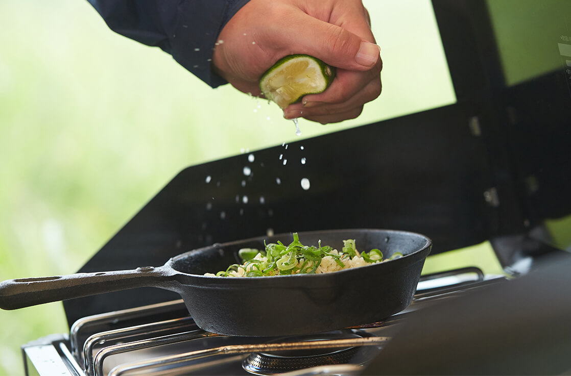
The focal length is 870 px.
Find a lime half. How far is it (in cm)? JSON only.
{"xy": [295, 78], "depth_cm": 57.1}
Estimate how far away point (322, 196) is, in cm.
67.4
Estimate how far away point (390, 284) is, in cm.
48.4
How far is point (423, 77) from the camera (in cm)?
69.9
